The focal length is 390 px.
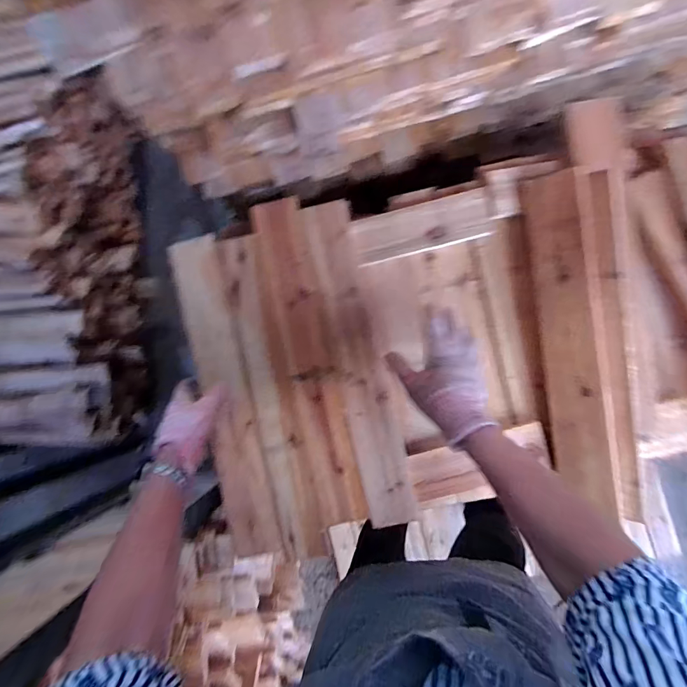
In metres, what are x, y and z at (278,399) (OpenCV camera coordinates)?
(-0.100, 0.086, 0.607)

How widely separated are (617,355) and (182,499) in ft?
1.97

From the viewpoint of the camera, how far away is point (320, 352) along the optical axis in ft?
1.99

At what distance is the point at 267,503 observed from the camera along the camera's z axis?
1.969 ft

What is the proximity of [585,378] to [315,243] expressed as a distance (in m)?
0.44

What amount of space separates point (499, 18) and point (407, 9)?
127 millimetres

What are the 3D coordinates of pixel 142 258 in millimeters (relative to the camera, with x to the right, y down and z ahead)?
(-741, -314, 1446)

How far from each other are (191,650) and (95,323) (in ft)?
3.31

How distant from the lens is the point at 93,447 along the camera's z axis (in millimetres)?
1324

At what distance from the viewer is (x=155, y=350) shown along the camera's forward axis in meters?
1.47

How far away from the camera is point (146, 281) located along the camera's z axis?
1458 mm

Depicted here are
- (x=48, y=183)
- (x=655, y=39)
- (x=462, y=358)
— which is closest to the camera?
(x=462, y=358)

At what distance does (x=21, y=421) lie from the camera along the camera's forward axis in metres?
1.22

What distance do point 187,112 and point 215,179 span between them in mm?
200

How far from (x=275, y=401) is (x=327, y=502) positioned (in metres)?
0.17

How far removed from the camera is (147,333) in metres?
1.45

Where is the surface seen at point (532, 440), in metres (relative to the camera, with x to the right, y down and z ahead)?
(0.285, 0.146, 0.590)

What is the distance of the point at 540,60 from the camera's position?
1.783 ft

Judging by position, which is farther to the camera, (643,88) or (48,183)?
(48,183)

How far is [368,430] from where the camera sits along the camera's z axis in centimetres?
59.5

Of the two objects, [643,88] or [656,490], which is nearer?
[643,88]

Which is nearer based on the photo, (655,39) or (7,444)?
(655,39)

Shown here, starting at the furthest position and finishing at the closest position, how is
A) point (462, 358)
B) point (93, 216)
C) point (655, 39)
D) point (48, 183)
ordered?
point (93, 216) > point (48, 183) > point (655, 39) > point (462, 358)
